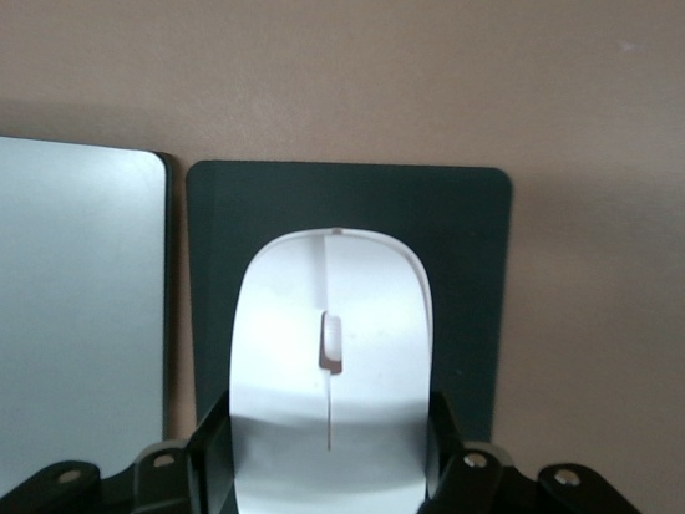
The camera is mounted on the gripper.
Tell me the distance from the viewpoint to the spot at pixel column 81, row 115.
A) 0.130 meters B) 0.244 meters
B
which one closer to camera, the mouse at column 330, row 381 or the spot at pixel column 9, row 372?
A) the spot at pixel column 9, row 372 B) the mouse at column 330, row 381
B
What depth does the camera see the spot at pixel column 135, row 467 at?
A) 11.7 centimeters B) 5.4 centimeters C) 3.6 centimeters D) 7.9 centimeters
A
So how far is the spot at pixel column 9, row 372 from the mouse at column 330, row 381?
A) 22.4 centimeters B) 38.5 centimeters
A
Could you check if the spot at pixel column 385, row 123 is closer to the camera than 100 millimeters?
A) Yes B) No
B
